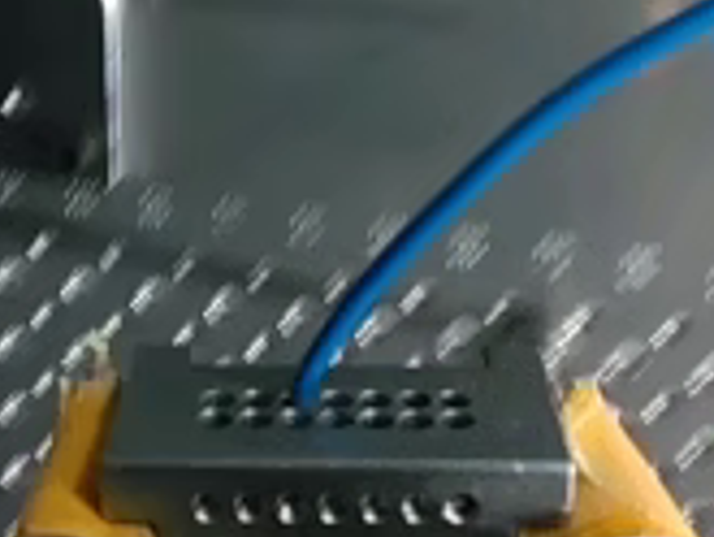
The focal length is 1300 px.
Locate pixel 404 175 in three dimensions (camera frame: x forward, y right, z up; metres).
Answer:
(0.310, 0.011, 0.022)

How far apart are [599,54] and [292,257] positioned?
0.09 metres

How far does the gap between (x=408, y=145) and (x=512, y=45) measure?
1.33 inches

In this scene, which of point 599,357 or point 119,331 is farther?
point 119,331

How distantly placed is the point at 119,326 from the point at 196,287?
0.03 meters

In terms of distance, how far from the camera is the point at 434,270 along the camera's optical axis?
1.040ft

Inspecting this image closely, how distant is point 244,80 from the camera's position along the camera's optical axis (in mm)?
311

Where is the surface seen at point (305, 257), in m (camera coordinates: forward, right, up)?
(0.323, -0.013, 0.003)

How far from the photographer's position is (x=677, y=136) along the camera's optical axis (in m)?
0.29

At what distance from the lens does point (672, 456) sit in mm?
320

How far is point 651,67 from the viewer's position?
0.29 m

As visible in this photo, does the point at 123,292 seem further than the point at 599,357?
Yes

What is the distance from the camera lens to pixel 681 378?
31.3 cm

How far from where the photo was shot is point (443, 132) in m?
0.30

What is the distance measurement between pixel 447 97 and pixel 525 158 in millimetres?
23

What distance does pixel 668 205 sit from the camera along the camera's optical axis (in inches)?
11.80

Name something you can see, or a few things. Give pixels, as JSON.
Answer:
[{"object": "connector", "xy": [339, 422]}]
